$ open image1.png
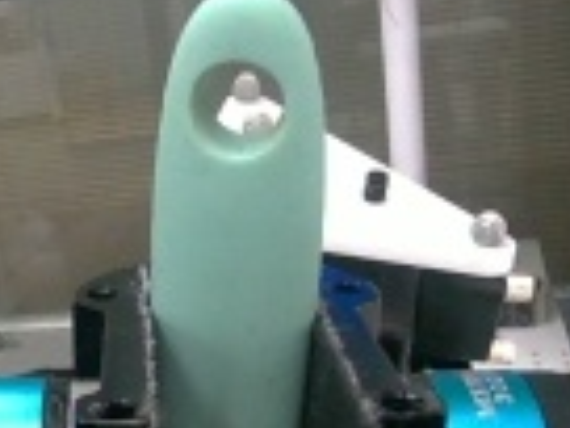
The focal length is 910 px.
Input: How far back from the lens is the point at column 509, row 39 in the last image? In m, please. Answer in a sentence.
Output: The distance from the camera to the point at column 509, row 39 in the last image comes out to 2.57 m.
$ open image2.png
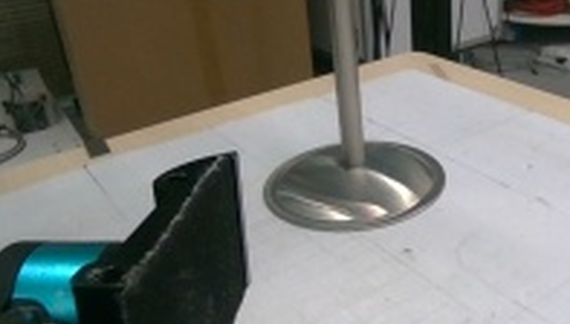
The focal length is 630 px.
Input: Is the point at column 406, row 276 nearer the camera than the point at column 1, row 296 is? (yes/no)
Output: no
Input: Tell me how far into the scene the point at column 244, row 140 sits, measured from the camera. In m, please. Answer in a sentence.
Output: The depth at the point at column 244, row 140 is 0.63 m.
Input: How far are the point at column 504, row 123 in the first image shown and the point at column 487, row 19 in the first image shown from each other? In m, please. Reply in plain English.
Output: Straight-line distance, the point at column 504, row 123 in the first image shown to the point at column 487, row 19 in the first image shown: 0.28 m.
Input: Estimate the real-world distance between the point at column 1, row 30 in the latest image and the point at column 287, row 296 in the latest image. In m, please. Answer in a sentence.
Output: The real-world distance between the point at column 1, row 30 in the latest image and the point at column 287, row 296 in the latest image is approximately 2.43 m.
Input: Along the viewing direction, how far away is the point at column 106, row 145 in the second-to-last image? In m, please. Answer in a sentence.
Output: The point at column 106, row 145 in the second-to-last image appears at a camera distance of 2.67 m.
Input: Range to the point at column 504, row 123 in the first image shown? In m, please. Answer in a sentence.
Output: The camera sees the point at column 504, row 123 in the first image shown at a depth of 2.62 m.
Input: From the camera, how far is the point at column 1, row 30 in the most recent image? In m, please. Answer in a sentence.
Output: The distance from the camera to the point at column 1, row 30 in the most recent image comes out to 2.52 m.
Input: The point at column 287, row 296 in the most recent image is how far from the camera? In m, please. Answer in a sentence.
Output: The point at column 287, row 296 in the most recent image lies at roughly 0.40 m from the camera.
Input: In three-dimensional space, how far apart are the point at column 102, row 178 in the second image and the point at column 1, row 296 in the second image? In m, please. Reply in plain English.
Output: Straight-line distance, the point at column 102, row 178 in the second image to the point at column 1, row 296 in the second image: 0.52 m.
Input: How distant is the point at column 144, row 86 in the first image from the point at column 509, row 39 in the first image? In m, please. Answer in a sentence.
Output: The vector from the point at column 509, row 39 in the first image to the point at column 144, row 86 in the first image has a length of 0.98 m.
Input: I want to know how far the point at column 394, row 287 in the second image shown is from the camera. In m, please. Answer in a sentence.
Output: The depth of the point at column 394, row 287 in the second image shown is 0.39 m.
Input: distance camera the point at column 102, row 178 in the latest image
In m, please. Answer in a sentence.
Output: The distance between the lens and the point at column 102, row 178 in the latest image is 0.59 m.
